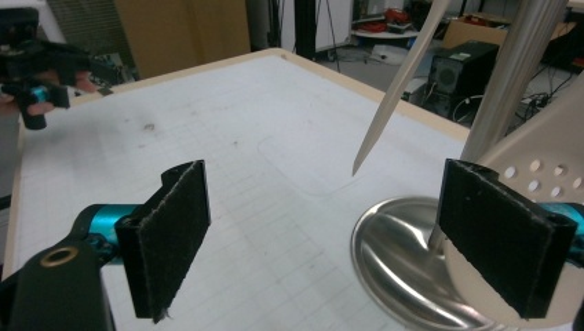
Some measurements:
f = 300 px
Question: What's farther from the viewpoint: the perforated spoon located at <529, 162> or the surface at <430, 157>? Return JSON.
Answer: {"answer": "surface at <430, 157>"}

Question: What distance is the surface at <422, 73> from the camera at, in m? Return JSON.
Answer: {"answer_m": 2.198}

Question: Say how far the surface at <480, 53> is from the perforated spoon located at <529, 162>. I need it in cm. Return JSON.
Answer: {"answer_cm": 168.8}

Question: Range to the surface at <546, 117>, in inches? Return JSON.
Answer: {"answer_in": 5.7}

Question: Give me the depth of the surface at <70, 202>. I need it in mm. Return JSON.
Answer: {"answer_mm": 344}

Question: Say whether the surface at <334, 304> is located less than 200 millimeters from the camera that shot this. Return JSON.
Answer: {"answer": false}

